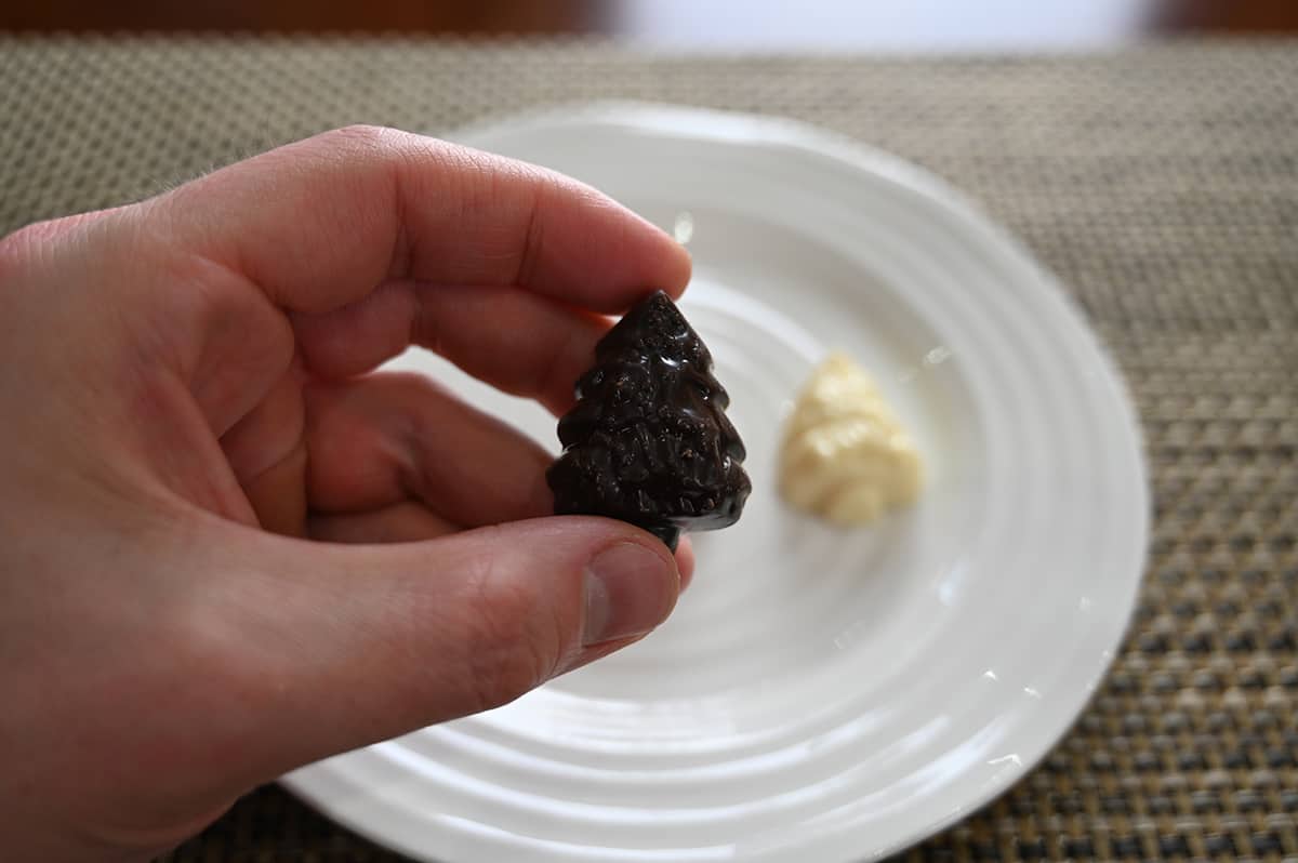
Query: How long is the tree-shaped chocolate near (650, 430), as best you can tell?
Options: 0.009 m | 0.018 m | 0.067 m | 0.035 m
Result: 0.035 m
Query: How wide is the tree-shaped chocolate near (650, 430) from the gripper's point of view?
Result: 0.024 m
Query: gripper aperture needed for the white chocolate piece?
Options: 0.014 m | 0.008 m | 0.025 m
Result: 0.025 m
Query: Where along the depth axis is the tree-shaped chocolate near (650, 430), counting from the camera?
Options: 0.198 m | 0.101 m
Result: 0.198 m
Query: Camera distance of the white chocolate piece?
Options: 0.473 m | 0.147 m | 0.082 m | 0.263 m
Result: 0.263 m
